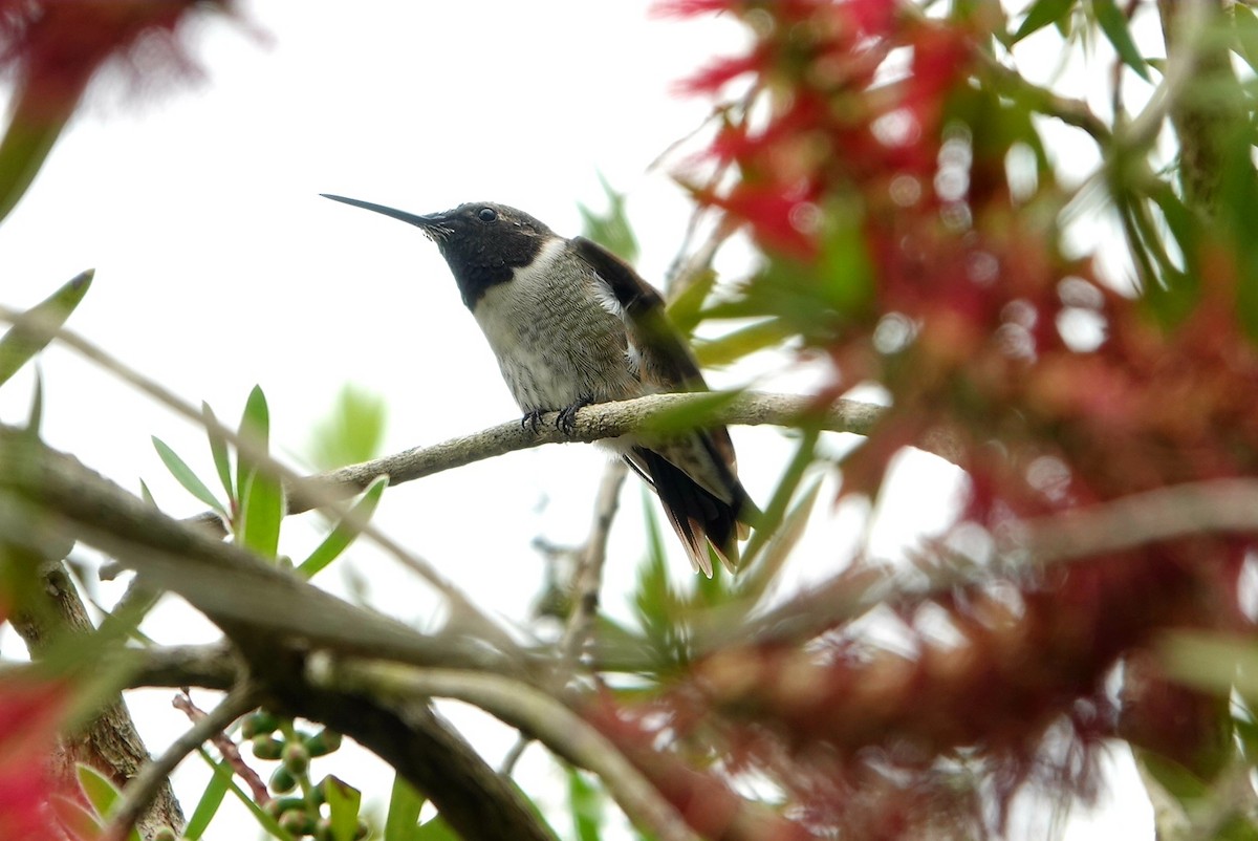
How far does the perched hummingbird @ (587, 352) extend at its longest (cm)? 8.5
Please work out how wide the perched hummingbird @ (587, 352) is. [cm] 2.9
